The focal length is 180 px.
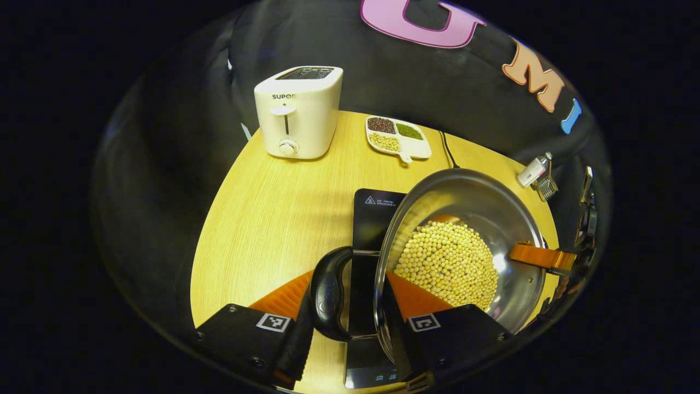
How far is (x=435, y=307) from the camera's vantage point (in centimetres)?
7.4

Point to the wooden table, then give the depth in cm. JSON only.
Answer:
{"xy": [273, 219], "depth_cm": 23.9}

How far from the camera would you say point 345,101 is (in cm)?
40.4

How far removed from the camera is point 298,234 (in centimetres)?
23.2

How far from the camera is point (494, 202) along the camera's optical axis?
0.598ft

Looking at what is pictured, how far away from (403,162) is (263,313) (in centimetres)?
35.8

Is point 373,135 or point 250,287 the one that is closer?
point 250,287

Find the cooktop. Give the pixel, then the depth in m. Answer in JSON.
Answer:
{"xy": [372, 219], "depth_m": 0.208}

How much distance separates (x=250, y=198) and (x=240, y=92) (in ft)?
1.386

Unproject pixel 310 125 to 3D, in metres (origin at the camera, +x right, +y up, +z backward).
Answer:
(-0.061, 0.131, -0.239)

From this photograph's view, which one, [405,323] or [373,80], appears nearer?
[405,323]

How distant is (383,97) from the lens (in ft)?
1.261

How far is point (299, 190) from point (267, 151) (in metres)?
0.119

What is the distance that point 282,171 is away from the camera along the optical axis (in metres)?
0.290

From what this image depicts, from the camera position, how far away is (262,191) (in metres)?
0.261

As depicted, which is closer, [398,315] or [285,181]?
[398,315]

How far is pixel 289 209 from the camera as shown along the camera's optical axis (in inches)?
9.90

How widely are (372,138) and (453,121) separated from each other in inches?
11.37

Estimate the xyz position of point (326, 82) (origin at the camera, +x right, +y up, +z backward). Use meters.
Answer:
(-0.034, 0.189, -0.193)
